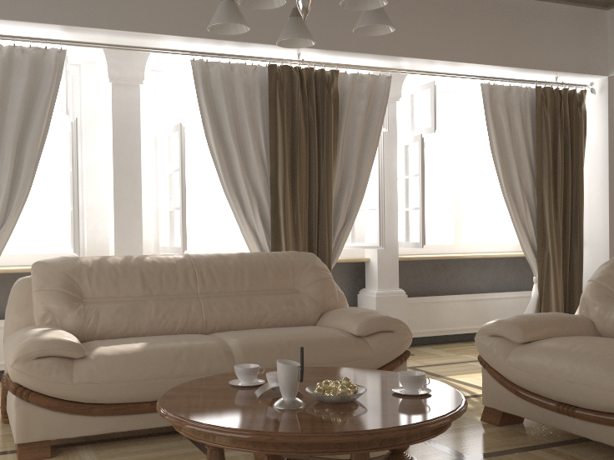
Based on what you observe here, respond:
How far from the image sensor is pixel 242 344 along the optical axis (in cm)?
373

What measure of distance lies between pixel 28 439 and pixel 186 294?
122cm

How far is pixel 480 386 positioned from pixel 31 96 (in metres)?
3.41

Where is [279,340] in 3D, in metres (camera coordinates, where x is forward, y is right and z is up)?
(3.82, -0.15, -0.57)

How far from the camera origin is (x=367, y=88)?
556 cm

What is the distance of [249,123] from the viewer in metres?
5.16

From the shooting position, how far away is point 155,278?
4.13m

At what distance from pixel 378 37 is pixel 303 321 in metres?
2.27

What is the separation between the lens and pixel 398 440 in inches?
93.9

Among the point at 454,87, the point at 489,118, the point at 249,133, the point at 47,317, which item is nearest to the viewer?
the point at 47,317

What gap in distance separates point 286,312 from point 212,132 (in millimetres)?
1454

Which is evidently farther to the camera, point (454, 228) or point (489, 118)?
point (454, 228)

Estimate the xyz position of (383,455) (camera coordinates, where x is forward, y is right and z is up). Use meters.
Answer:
(3.05, 0.31, -0.93)

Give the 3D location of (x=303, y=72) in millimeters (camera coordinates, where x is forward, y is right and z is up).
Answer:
(5258, -28, 1116)

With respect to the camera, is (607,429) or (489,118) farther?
(489,118)

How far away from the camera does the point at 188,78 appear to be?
554 centimetres

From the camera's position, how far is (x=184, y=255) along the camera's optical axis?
4375 mm

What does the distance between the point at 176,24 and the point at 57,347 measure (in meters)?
2.39

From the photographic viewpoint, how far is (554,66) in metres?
6.13

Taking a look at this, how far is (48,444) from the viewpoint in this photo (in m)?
3.31

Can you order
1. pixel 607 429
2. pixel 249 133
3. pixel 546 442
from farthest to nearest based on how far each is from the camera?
pixel 249 133
pixel 546 442
pixel 607 429

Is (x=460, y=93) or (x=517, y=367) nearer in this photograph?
(x=517, y=367)

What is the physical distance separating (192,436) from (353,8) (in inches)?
63.5
